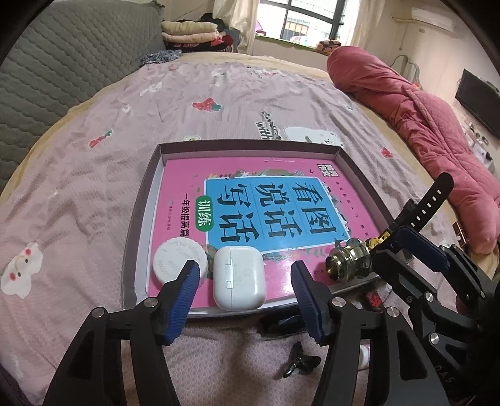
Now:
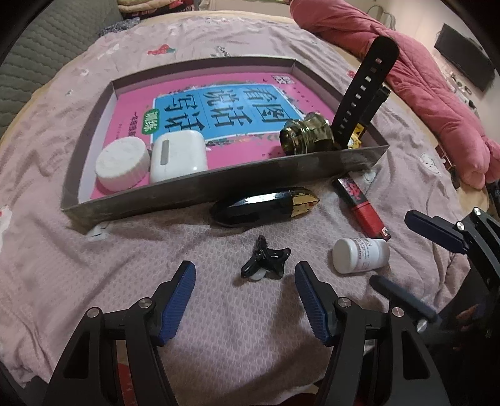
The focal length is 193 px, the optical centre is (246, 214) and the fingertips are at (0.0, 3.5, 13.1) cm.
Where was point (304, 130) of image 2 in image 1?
[348, 259]
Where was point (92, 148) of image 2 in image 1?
[142, 232]
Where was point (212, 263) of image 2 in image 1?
[258, 361]
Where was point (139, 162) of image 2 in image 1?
[201, 275]
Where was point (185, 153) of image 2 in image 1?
[249, 278]
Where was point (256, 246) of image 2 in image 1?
[293, 350]
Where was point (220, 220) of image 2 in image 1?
[270, 333]
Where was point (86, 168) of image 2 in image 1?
[139, 256]
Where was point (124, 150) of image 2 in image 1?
[183, 255]
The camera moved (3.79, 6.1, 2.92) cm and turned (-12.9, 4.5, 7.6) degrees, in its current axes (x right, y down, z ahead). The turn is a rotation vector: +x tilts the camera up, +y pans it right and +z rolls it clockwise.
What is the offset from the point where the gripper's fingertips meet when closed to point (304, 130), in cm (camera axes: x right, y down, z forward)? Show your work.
Match in image 1: (348, 259)
Lens distortion: too large to triangulate
Depth ~ 13.6 cm
Right of the camera ~ 4.5 cm
Down from the camera ~ -6.6 cm
From the fingertips = (right, down, depth) - fingertips = (4.5, -6.6, 13.6) - (0.0, 3.5, 13.1) = (4.5, -10.1, 0.5) cm
Would closing now pinch that exact spot? no
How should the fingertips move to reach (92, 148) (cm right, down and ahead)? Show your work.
Match in image 1: (142, 232)
Lens distortion: too large to triangulate
Depth ~ 14.1 cm
Right of the camera ~ -15.8 cm
Down from the camera ~ -6.7 cm
From the fingertips = (right, down, depth) - fingertips = (-15.8, -6.7, 14.1) - (0.0, 3.5, 13.1) = (-15.8, -10.2, 1.0) cm
Would closing now pinch that exact spot? no
